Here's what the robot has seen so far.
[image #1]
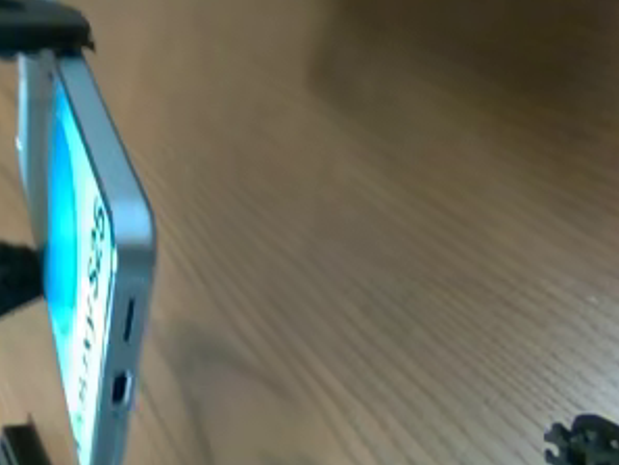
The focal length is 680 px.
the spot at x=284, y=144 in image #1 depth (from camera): 292 mm
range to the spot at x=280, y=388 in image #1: 282 mm
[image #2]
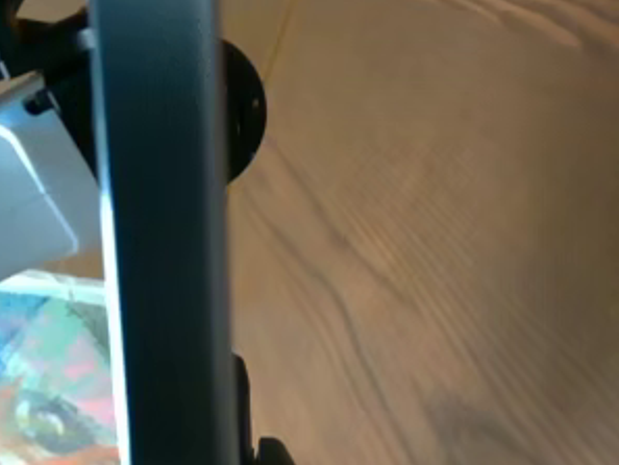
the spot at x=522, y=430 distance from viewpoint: 362 mm
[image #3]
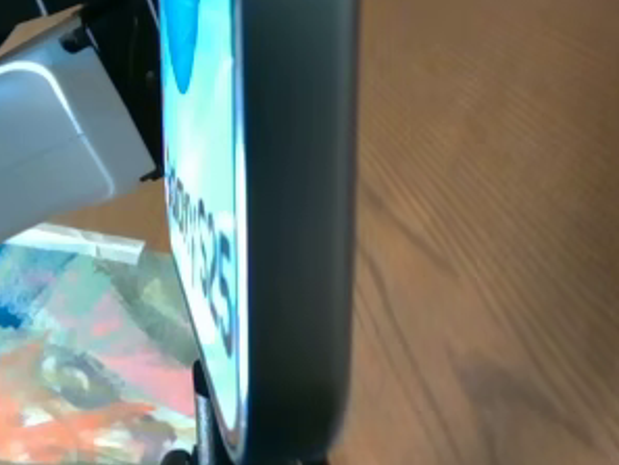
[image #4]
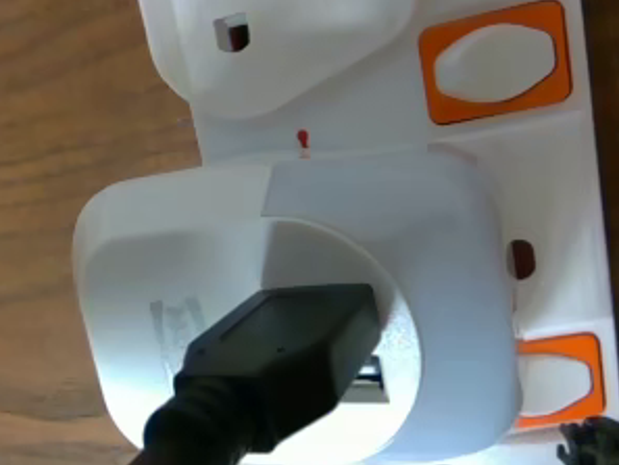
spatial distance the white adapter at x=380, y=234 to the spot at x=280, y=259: 13 mm
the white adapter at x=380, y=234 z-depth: 87 mm
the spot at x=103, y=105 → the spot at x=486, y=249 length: 105 mm
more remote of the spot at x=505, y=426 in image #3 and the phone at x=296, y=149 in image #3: the spot at x=505, y=426 in image #3
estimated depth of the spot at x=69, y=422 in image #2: 984 mm
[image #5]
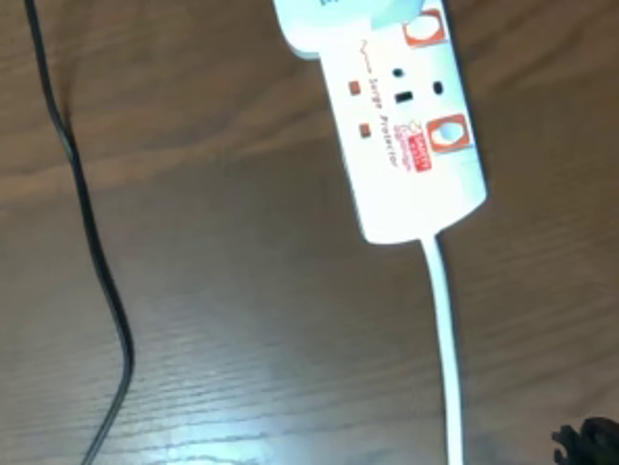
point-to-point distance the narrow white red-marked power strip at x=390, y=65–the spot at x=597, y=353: 190 mm
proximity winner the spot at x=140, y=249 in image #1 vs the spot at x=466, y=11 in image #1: the spot at x=140, y=249 in image #1
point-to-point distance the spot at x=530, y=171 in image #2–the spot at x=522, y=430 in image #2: 138 mm
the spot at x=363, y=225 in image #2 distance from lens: 544 mm
